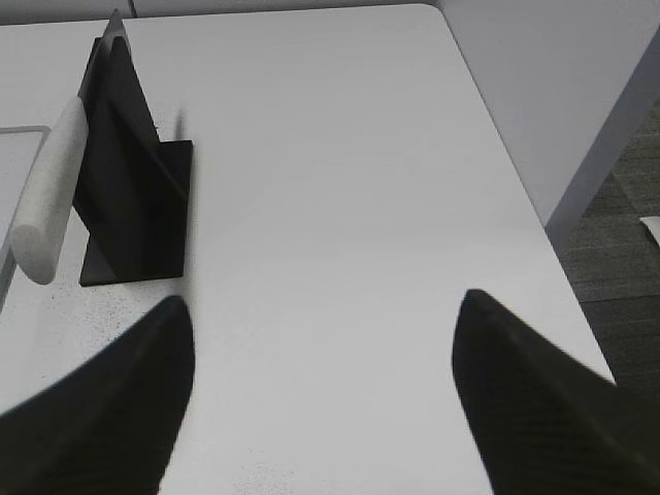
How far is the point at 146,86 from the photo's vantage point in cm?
54.2

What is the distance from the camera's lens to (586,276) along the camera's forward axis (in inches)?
48.42

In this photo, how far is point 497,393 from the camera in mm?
97

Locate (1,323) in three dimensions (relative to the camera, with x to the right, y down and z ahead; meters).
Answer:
(-0.243, 0.070, 0.376)

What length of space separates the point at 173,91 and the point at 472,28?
32.8 cm

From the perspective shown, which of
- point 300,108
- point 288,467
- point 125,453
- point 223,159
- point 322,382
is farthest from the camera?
point 300,108

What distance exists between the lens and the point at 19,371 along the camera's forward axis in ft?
1.159

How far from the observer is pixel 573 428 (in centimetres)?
7.0

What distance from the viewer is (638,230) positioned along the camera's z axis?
51.53 inches

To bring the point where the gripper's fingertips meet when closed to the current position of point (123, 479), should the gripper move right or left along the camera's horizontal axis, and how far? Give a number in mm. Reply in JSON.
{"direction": "left", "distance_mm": 32}

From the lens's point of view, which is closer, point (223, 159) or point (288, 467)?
point (288, 467)

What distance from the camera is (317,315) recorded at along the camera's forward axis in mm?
380

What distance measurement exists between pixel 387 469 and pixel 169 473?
0.441 feet

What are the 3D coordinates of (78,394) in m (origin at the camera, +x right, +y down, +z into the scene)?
(-0.039, 0.025, 0.078)

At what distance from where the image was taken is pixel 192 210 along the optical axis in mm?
441

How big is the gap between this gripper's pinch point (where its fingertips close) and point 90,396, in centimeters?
5.6

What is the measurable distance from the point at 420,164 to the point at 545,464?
1.348 ft

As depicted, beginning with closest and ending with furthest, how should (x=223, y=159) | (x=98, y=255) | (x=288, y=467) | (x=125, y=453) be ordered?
(x=125, y=453) < (x=288, y=467) < (x=98, y=255) < (x=223, y=159)

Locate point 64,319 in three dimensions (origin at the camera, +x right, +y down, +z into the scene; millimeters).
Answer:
(-198, 67, 378)

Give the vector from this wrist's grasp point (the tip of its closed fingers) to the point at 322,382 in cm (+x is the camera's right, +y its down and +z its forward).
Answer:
(-0.6, 8.0, 22.8)

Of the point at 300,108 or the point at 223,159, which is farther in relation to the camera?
the point at 300,108

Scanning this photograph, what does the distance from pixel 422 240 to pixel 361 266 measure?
0.058m

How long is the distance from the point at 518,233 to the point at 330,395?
209mm

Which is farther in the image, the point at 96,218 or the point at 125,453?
the point at 96,218

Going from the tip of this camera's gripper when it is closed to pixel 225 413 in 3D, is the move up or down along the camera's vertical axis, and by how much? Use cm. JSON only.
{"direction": "down", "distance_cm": 9.7}

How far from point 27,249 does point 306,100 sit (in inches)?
13.45

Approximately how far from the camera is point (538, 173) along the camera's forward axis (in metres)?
0.439
